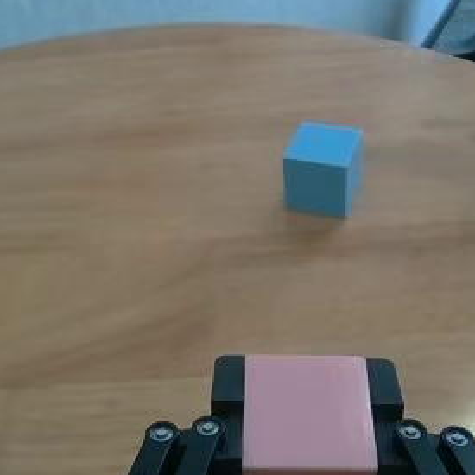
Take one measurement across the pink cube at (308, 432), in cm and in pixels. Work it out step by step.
Actual size ≈ 2.7 cm
Edge pixels: (244, 432), (373, 432)
Size in the image = 373 - 244 = 129 px
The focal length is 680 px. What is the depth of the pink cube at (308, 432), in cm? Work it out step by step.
Distance from the camera = focal length × actual size / size in the image = 680 × 2.7 / 129 = 14.2 cm
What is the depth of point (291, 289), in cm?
28.3
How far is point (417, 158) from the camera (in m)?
0.347
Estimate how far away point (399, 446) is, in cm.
14.0
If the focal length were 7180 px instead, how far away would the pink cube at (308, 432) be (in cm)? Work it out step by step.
Distance from the camera = focal length × actual size / size in the image = 7180 × 2.7 / 129 = 150.3 cm
